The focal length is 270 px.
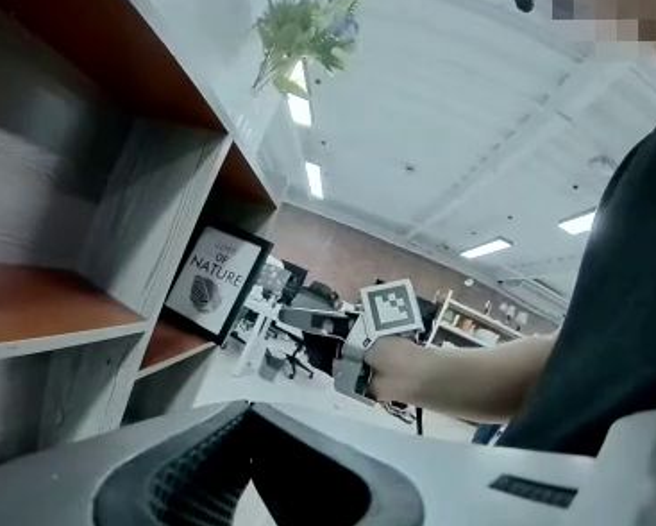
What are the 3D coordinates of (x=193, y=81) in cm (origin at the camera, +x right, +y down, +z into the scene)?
(-8.9, -13.6, 15.9)

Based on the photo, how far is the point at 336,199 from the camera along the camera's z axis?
4757mm

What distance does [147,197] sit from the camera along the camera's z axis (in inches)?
8.94

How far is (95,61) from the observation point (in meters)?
0.139

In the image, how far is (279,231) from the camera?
15.400ft

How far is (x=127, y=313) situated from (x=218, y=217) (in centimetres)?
31.1

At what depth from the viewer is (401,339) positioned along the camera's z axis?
1.129 ft

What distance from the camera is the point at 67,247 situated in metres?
0.202

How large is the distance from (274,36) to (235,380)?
8.872 ft

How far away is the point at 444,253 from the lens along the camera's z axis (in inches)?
191.25

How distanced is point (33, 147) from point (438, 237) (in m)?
5.056

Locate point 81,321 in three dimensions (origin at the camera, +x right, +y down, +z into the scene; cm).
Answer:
(-18.4, 4.5, 14.7)

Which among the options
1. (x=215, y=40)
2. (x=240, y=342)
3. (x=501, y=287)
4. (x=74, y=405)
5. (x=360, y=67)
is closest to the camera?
(x=74, y=405)

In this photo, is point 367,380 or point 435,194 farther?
point 435,194

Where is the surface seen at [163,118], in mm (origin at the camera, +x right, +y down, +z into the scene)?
(-165, -158, 231)

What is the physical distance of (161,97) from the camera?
7.40 inches

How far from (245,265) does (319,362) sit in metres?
0.216

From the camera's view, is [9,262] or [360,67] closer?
[9,262]

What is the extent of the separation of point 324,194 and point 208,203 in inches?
171.61

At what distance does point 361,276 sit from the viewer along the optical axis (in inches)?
185.12

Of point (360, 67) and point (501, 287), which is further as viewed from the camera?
point (501, 287)

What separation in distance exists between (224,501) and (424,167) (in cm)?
339.7

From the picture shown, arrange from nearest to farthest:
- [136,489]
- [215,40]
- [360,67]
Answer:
[136,489] < [215,40] < [360,67]
